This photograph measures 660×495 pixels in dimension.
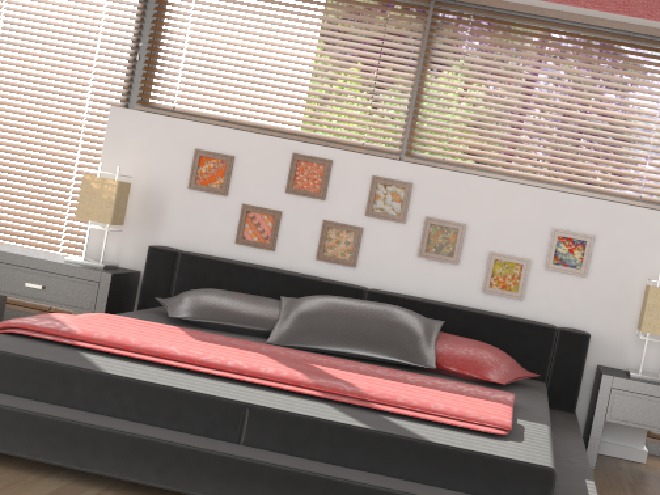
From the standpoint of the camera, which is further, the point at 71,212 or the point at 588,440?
the point at 71,212

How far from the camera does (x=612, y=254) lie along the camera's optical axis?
18.0ft

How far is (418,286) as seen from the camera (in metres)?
5.64

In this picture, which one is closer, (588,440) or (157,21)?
(588,440)

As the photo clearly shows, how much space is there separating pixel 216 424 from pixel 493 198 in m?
2.53

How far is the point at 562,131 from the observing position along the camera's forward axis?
5795mm

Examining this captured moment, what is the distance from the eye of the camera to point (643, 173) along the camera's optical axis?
228 inches

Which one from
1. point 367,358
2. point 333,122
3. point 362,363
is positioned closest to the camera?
point 362,363

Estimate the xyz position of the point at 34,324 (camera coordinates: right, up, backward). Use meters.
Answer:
(-0.97, -0.25, -3.92)

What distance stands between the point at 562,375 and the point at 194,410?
94.4 inches

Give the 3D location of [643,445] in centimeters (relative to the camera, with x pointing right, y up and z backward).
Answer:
(150, -95, -545)

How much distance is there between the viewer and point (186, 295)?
16.7 ft

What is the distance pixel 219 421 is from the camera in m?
3.43

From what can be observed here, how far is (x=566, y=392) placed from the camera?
5.33m

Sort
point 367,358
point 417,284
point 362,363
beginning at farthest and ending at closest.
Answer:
1. point 417,284
2. point 367,358
3. point 362,363

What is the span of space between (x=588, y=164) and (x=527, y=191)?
1.47ft

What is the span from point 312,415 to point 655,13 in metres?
3.13

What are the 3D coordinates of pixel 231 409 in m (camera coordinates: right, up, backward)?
(-0.29, -0.47, -3.43)

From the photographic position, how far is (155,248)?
5.67 m

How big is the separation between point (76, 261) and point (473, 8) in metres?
2.32

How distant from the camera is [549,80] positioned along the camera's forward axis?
5801 mm

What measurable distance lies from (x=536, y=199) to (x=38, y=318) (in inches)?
100

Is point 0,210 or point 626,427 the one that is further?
point 0,210
